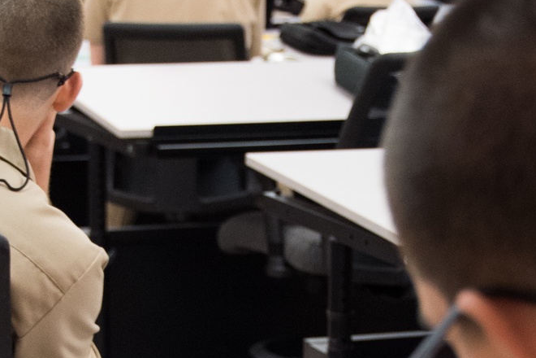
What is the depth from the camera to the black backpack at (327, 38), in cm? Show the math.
Edges: (280, 33), (363, 33)
Physical size parallel to the image plane ≈ 26.3 cm
Size in the image = 363 − 280 = 83 px
Focal length ≈ 1360 px
Distance = focal length × physical size / size in the image = 1360 × 26.3 / 83 = 430.9 cm
